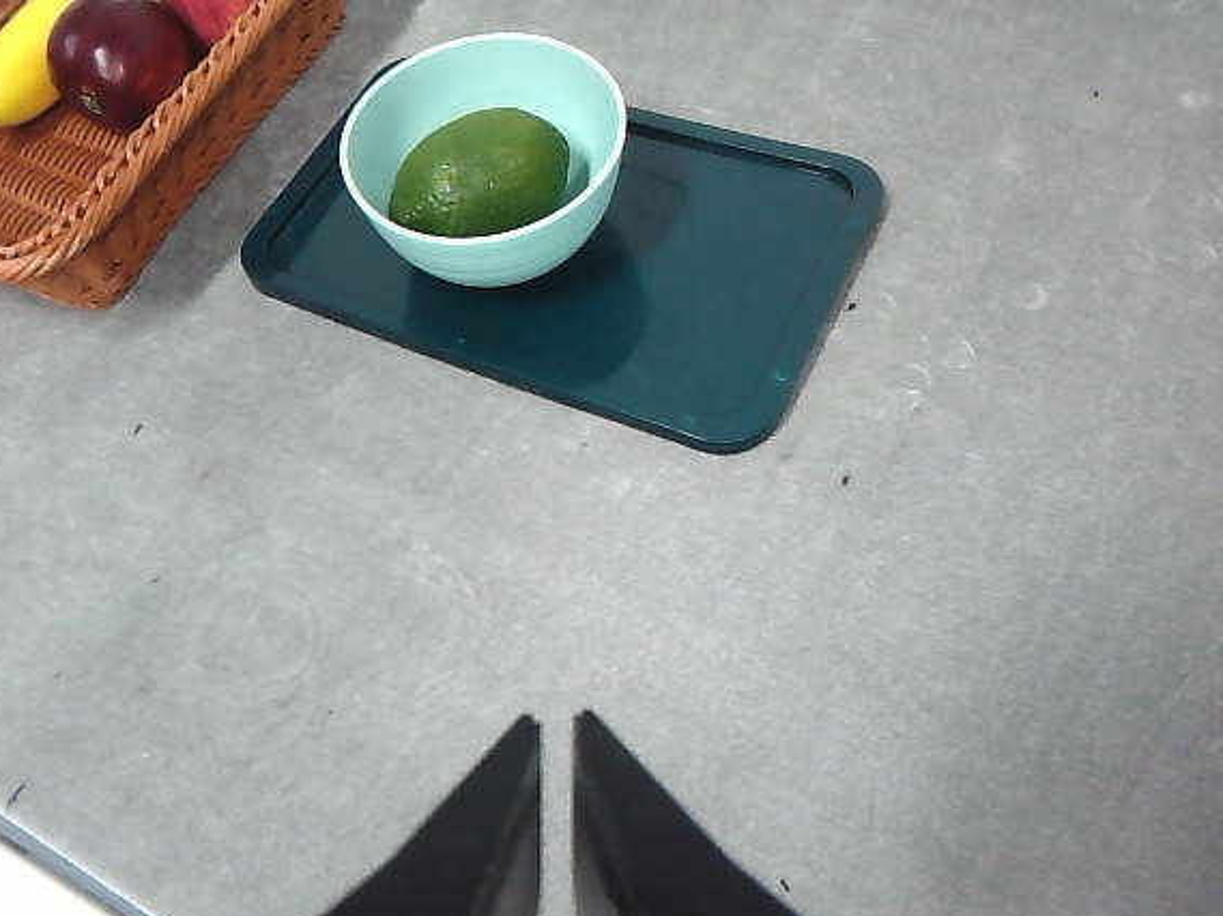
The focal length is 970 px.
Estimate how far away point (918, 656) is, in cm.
33.8
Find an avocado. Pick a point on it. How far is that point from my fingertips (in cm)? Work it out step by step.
Where the fingertips would meet: at (560, 746), depth ≈ 12.3 cm
Avocado: at (478, 173), depth ≈ 39.1 cm
Ahead = object depth − fingertip depth = 39.1 − 12.3 = 26.8 cm
Right of the fingertips ≈ -3.1 cm
Down from the fingertips ≈ -16.7 cm
Straight-line distance = √(ahead² + right² + down²) = √(26.8² + (-3.1)² + (-16.7)²) = 31.7 cm
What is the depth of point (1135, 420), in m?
0.37
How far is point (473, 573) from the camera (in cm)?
37.3
